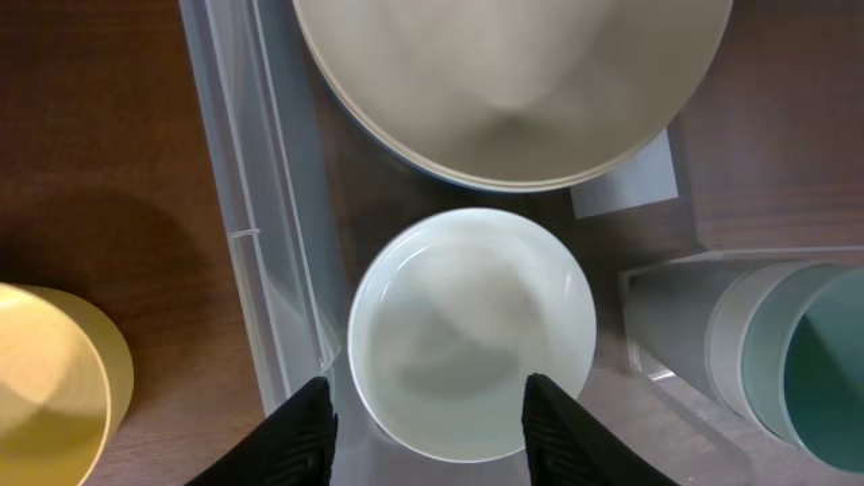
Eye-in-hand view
How much reach is still needed along the approach axis to get level with the mint cup? Measure in millimetres. Number only. 95
How far should the hand move laterally to line up with the mint cup? Measure in millimetres. Number only. Count right as positive. 182
